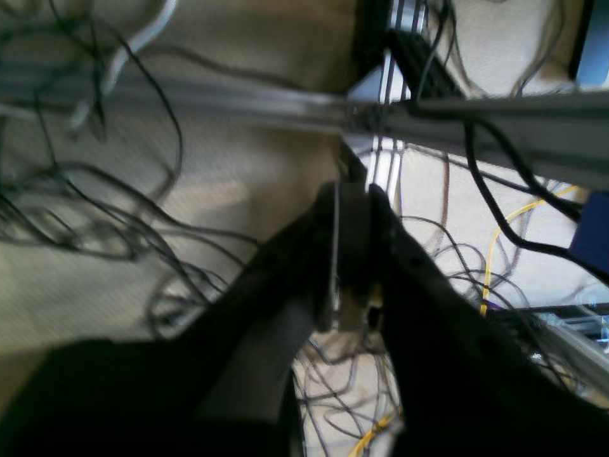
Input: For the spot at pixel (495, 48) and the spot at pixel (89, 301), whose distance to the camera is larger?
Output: the spot at pixel (89, 301)
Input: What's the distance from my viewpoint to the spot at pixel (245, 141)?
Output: 24.8 inches
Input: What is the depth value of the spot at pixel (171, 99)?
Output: 22.8 inches
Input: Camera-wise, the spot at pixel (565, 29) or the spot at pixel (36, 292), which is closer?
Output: the spot at pixel (565, 29)
